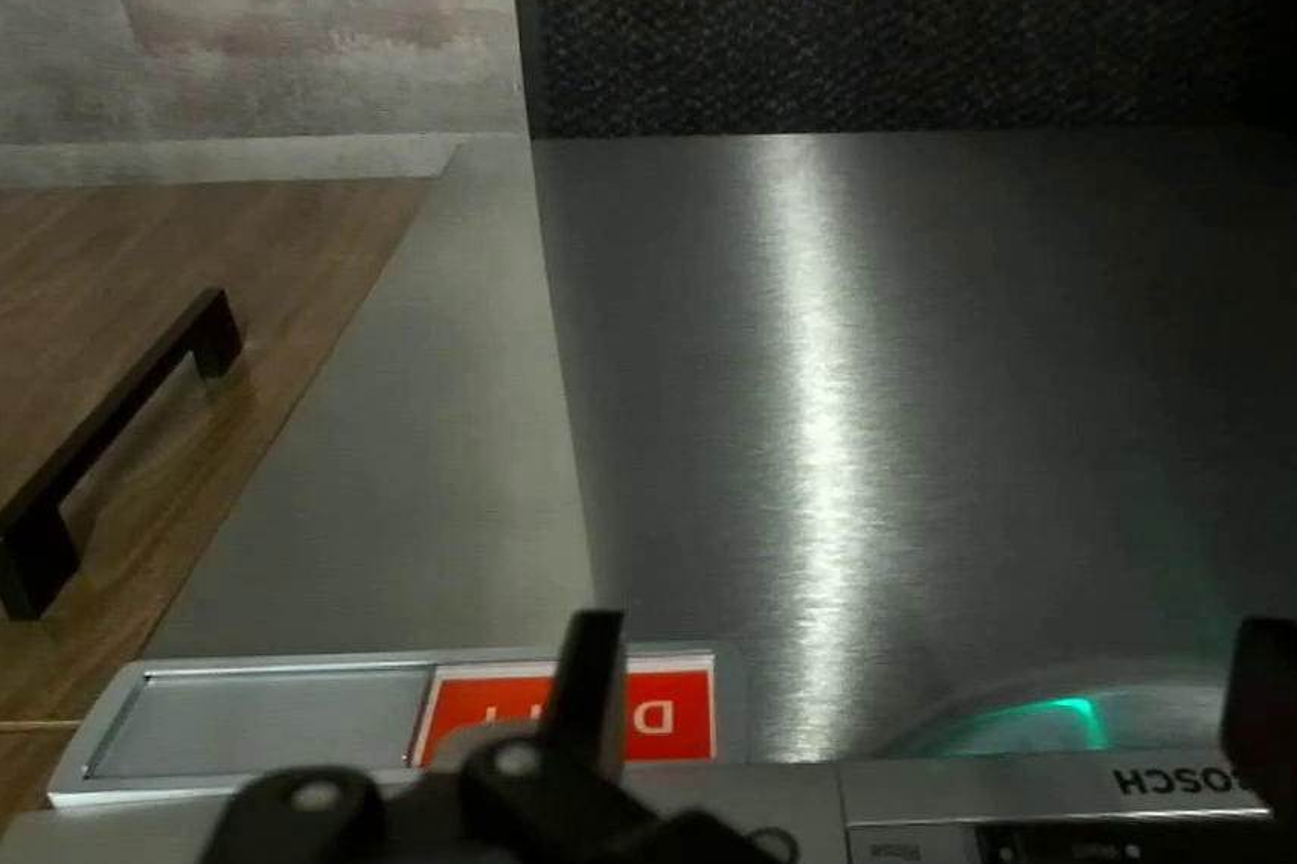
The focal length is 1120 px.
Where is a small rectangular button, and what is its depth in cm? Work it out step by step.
Pixel: (906, 854)
Edge pixels: (851, 855), (976, 852)
Apparent size = √((976 - 851)² + (855 - 852)²) = 125 px
Real size ≈ 2.8 cm
Depth = focal length × real size / apparent size = 1120 × 2.8 / 125 = 25.1 cm
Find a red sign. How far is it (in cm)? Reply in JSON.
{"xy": [485, 694], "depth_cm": 30.8}
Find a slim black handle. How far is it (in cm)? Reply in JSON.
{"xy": [25, 541], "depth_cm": 37.8}
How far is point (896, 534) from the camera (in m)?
0.381
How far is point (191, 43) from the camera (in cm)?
84.9
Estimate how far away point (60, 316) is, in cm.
61.0
